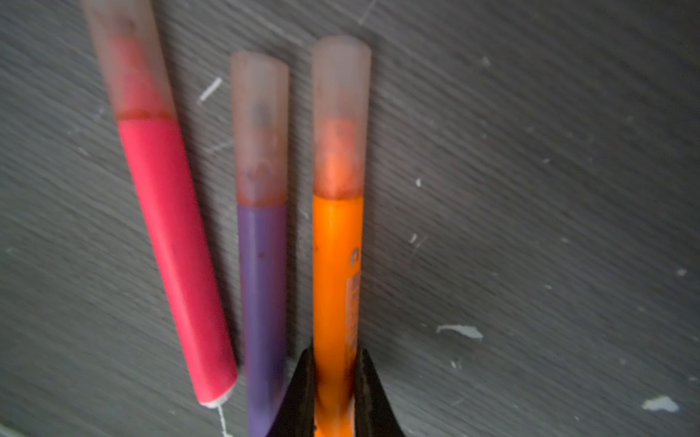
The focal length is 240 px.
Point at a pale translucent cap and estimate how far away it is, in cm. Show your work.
Pixel: (256, 106)
Edge pixels: (233, 128), (287, 128)
Span in pixels = 287 - 233 = 54 px
Real span ≈ 1.4 cm
Depth = focal length * real span / span in pixels = 240 * 1.4 / 54 = 6.2 cm
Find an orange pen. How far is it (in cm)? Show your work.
Pixel: (341, 235)
Edge pixels: (313, 235), (361, 237)
Span in pixels = sqrt((361 - 313)^2 + (237 - 235)^2) = 48 px
Real span ≈ 1.4 cm
Depth = focal length * real span / span in pixels = 240 * 1.4 / 48 = 7.0 cm
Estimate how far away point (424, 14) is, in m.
0.06
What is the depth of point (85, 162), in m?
0.09
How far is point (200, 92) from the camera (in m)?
0.08
